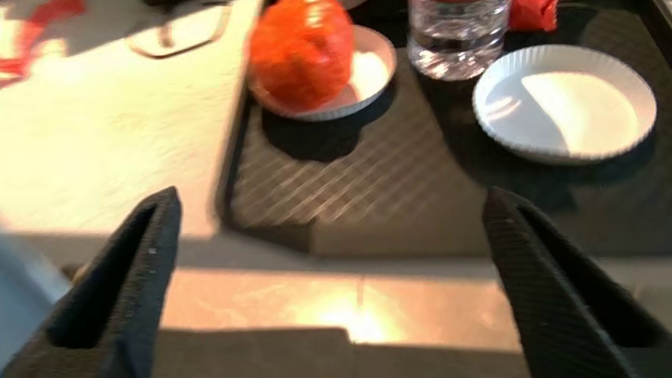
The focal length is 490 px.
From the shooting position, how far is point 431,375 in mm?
1064

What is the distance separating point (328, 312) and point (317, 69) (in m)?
0.911

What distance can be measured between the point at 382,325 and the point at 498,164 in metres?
0.879

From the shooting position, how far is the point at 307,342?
1122mm

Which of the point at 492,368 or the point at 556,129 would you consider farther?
the point at 492,368

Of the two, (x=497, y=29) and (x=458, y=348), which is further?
(x=458, y=348)

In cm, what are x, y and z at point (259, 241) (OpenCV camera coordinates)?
(-5.0, 3.4, 31.0)

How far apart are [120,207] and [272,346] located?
0.861m

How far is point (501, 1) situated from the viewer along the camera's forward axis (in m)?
0.330

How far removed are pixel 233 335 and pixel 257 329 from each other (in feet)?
0.196

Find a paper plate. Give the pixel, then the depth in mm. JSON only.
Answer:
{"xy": [372, 74], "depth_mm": 384}

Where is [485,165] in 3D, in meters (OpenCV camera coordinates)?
(0.096, -0.015, 0.330)

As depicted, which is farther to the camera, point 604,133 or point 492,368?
point 492,368

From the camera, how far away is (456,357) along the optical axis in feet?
3.577

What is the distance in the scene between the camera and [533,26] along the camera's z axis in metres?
0.380

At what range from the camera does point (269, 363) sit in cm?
109.2

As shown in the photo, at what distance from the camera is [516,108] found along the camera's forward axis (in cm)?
34.2

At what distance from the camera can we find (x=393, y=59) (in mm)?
384
